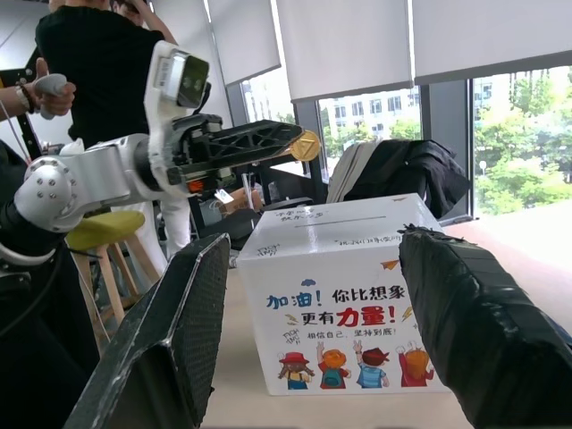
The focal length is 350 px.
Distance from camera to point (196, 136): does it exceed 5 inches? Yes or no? yes
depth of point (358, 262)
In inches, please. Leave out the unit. 10.8
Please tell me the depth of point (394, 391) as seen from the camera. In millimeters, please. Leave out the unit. 312
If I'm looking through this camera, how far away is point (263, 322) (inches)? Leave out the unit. 12.2
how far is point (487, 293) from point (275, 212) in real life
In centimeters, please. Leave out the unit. 32.1
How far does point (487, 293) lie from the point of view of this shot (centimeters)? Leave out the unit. 6.4
